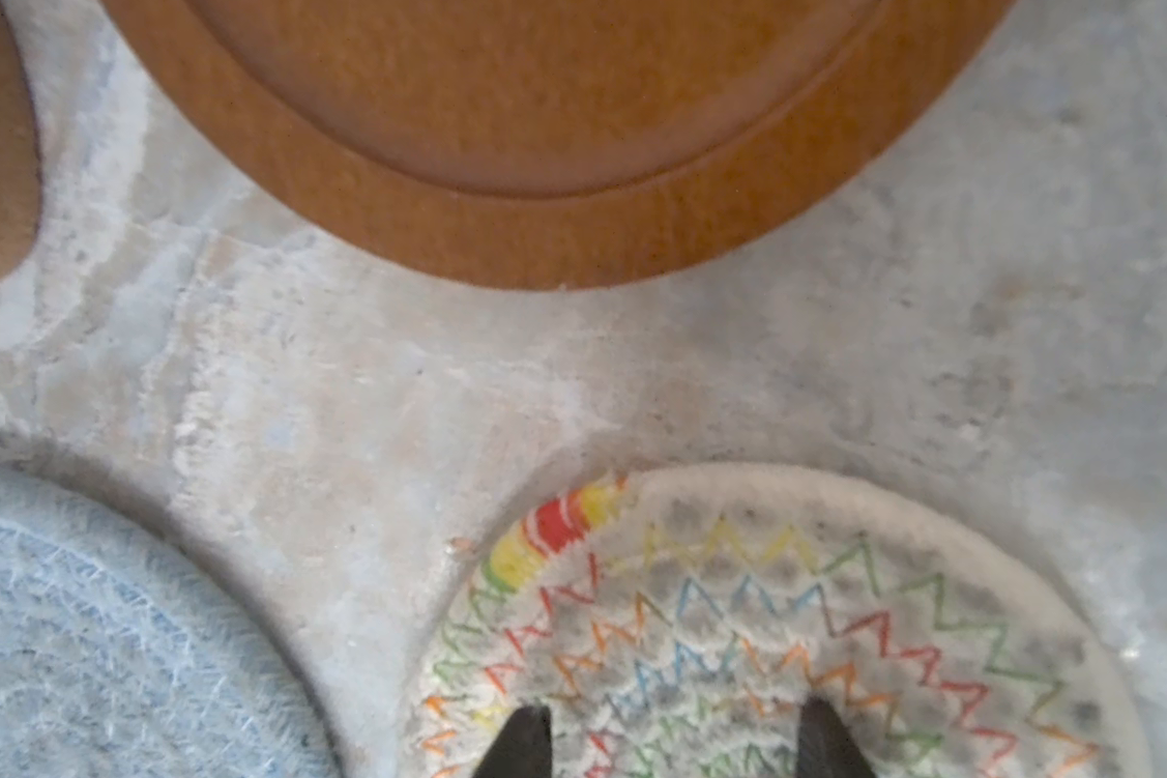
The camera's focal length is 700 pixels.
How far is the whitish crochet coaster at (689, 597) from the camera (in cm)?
10.1
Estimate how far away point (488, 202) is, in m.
0.074
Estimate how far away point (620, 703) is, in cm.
10.3
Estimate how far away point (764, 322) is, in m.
0.084
